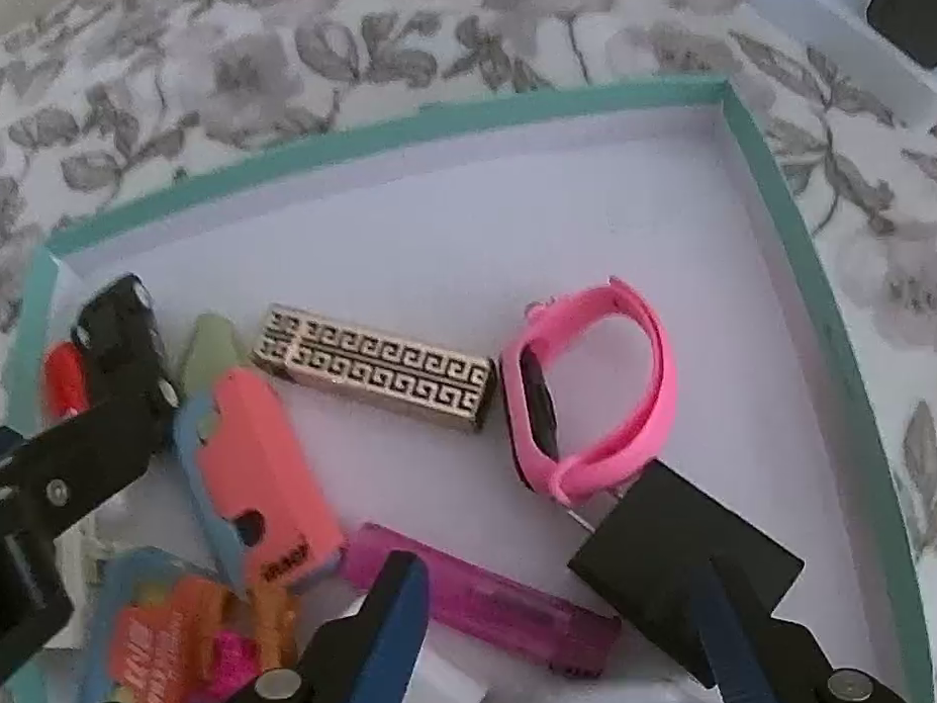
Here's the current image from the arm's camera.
**Question:** Suppose a hand passes sideways just in front of the lens, blocking the pink wristband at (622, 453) later than the gold patterned bar. From which side, left or right, did it enter?
**Answer:** Left.

**Question:** In this frame rotated by 180 degrees, is the gold patterned bar to the right or left of the pink wristband?
**Answer:** Right.

